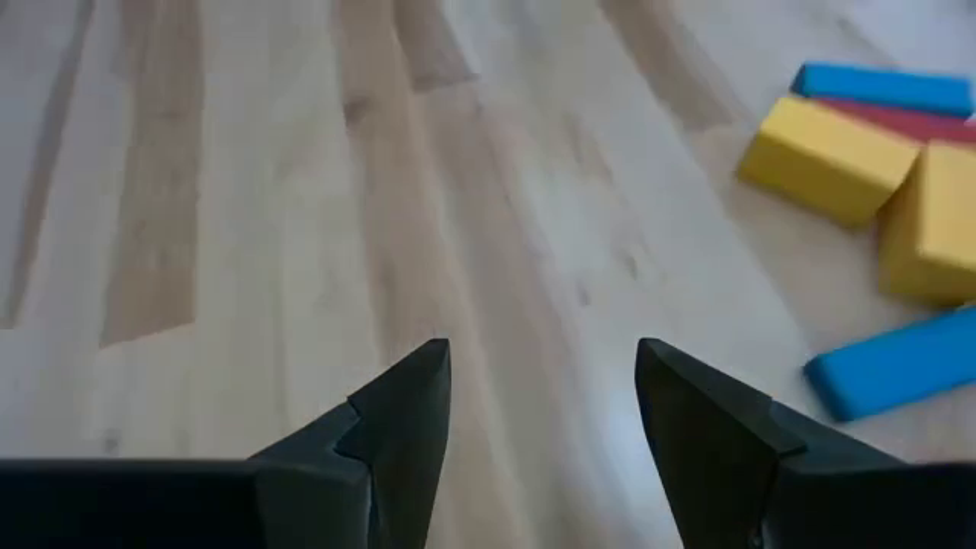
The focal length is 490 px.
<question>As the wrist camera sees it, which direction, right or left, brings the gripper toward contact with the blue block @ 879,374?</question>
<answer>right</answer>
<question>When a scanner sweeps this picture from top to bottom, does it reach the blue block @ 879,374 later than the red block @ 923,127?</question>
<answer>yes</answer>
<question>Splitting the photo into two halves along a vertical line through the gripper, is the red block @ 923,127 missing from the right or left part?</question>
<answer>left</answer>
